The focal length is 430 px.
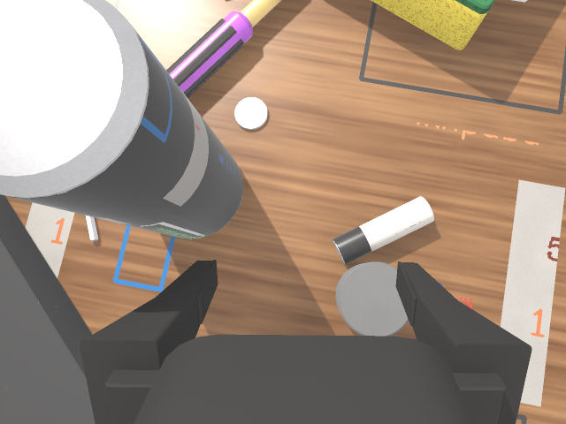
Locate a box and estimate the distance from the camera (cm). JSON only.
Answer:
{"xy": [0, 317], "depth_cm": 20.6}

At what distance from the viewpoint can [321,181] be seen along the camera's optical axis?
22.8 centimetres

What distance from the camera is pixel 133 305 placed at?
0.228 m

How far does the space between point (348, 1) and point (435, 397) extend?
224 millimetres

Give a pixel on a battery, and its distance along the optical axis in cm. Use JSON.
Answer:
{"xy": [384, 230], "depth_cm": 20.8}

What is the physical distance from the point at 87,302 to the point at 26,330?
3.1cm

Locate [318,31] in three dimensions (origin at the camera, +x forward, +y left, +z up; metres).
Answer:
(0.240, -0.020, 0.101)

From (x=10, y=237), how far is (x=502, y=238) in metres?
0.247

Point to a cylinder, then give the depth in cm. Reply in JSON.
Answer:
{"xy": [370, 299], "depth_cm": 18.7}

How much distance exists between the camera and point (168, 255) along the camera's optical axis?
23.0 centimetres

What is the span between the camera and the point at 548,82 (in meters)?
0.225

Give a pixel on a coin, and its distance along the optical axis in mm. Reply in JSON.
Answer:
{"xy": [251, 113], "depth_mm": 234}

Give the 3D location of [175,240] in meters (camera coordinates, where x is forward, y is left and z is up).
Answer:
(0.230, 0.056, -0.015)

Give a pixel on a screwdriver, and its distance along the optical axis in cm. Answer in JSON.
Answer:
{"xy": [217, 46], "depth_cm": 22.6}

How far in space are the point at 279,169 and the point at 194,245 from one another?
6.0 cm

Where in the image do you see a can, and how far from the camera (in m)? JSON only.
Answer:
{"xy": [78, 118], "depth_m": 0.099}

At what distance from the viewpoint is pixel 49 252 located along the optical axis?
0.772 feet

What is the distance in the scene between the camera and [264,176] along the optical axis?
23.1cm

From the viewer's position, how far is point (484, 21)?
0.233 meters

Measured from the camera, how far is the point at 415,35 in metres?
0.235
